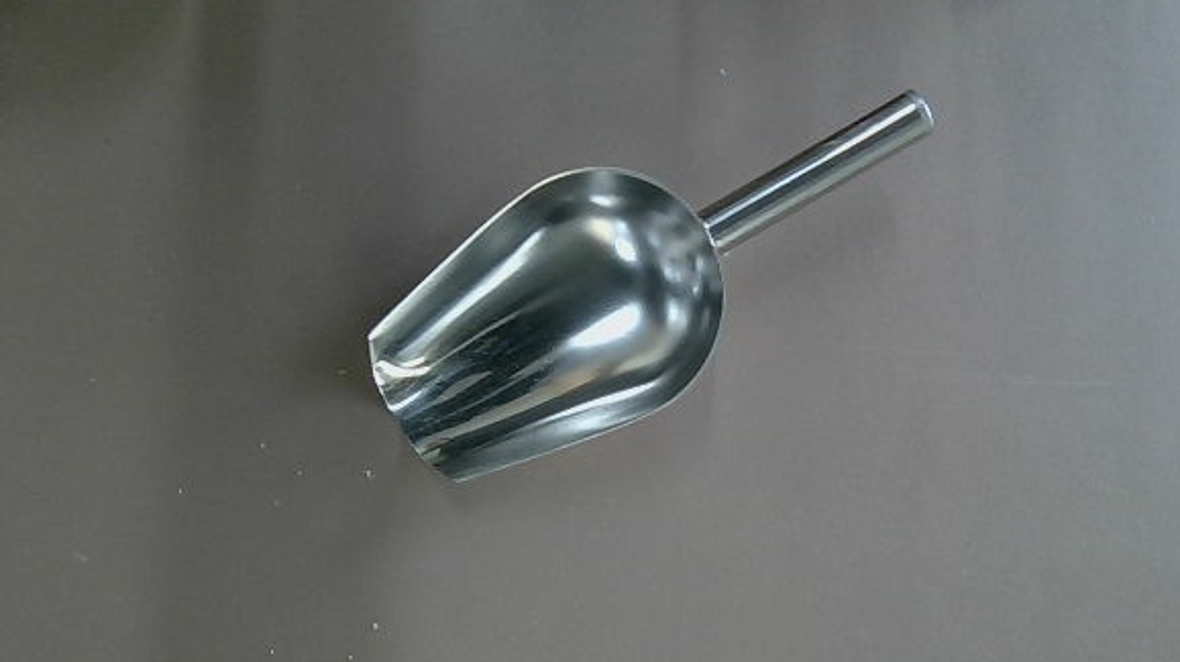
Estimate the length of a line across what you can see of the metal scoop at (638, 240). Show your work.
Real size ≈ 8.0 cm
Edge pixels: (578, 170), (716, 330)
Apparent size = √((716 - 578)² + (330 - 170)²) = 211 px
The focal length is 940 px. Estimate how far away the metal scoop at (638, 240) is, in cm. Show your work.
Depth = focal length · real size / apparent size = 940 · 8.0 / 211 = 35.6 cm
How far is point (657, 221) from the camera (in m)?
0.36
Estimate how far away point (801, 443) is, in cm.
40.4
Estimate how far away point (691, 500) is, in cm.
40.0
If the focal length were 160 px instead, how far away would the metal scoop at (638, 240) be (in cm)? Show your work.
Depth = focal length · real size / apparent size = 160 · 8.0 / 211 = 6.1 cm
